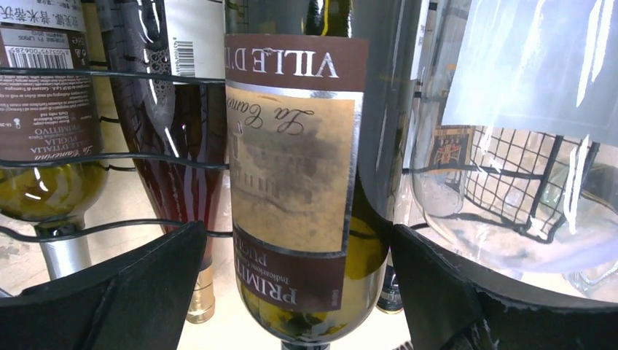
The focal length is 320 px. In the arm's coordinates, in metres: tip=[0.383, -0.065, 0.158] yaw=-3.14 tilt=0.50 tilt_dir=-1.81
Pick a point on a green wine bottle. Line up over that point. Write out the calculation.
Green wine bottle: at (291, 168)
Where the gripper would land: (297, 228)
Gap right in the image ~ -0.004 m
Gap up in the image ~ 0.041 m
Image right, in the arm's axes = (cos(yaw), sin(yaw)) = (cos(-3.14), sin(-3.14)) = (-1.000, -0.002)
Image up, in the arm's axes = (-sin(yaw), cos(yaw)) = (0.002, -1.000)
Move = gap right * image right + gap up * image up = -0.004 * (-1.000, -0.002) + 0.041 * (0.002, -1.000) = (0.004, -0.041) m
New position = tip + move = (0.383, -0.065) + (0.004, -0.041) = (0.387, -0.106) m
Length of the move = sqrt(0.004**2 + (-0.041)**2) = 0.041 m
Lined up already (within 0.02 m)? 0.041 >= 0.02, so no
